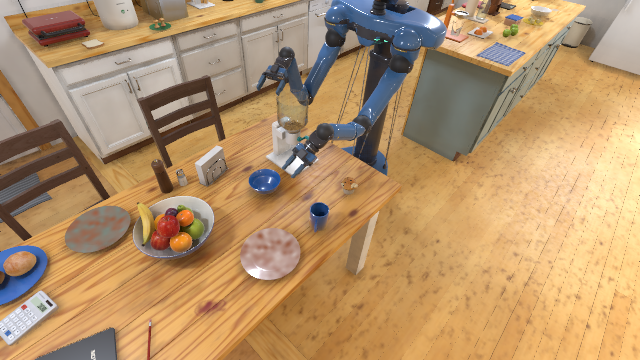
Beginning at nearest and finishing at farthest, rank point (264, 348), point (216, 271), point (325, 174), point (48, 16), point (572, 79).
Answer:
point (216, 271)
point (325, 174)
point (264, 348)
point (48, 16)
point (572, 79)

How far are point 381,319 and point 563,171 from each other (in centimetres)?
225.6

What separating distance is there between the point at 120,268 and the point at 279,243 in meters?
0.583

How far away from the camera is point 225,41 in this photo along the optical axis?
278.2 cm

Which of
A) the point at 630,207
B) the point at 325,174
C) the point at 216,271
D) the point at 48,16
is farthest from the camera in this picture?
the point at 630,207

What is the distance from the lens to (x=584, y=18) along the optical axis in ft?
15.621

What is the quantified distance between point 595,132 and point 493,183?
63.47 inches

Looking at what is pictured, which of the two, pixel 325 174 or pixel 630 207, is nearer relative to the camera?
pixel 325 174

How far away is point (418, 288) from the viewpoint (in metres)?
2.006

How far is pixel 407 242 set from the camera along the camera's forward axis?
224.6 centimetres

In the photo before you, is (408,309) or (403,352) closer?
(403,352)

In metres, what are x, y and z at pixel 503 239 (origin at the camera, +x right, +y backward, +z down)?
(1.311, -2.308, 0.425)

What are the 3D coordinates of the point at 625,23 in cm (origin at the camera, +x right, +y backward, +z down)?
(391.2, -413.5, -200.4)

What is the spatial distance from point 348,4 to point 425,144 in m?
1.670

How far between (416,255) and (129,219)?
1701mm

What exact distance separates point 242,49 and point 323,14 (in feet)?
3.433

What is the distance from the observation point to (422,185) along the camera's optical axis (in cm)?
265.5

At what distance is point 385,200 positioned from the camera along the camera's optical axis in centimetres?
149.0

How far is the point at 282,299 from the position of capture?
1.145 m

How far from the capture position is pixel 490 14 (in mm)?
2980

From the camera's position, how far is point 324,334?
5.851ft

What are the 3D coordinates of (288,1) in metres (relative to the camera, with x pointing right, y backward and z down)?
(-0.295, -3.026, -1.672)

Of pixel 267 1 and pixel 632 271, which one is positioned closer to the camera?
pixel 632 271
